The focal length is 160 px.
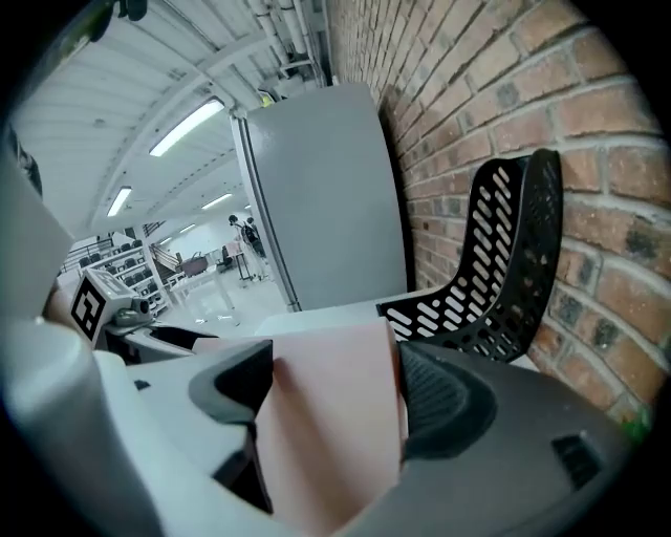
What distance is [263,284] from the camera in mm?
3407

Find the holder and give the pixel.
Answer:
(493,282)

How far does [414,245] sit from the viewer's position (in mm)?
634

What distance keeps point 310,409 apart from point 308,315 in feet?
1.261

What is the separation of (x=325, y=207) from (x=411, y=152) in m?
0.356

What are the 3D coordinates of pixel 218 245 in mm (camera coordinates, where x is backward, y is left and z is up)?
(-4205, 3544, 636)

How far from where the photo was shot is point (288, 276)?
25.50 inches

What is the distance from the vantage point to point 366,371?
9.4 cm

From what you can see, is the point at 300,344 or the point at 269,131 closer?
the point at 300,344

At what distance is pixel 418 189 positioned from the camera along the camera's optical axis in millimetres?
475

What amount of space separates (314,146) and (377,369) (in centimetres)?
63.1

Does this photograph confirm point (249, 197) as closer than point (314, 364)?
No

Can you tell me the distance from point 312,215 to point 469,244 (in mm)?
490

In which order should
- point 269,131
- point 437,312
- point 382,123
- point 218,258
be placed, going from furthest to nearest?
point 218,258 > point 382,123 > point 269,131 > point 437,312

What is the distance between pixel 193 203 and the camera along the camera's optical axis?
11.586ft

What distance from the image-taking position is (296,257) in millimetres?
618

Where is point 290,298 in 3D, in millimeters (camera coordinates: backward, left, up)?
(-677, 191, -140)

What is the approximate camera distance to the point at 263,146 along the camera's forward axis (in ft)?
1.557
